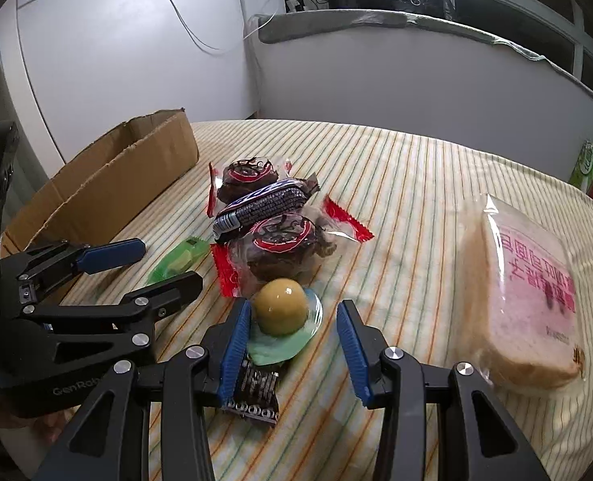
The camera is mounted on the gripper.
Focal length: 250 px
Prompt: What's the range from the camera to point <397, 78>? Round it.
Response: 20 in

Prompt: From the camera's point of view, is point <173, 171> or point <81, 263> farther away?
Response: point <173, 171>

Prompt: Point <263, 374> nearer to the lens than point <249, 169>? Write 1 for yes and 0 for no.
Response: 1

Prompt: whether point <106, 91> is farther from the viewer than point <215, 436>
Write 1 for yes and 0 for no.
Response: 1

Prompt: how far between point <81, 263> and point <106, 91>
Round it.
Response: 14 in

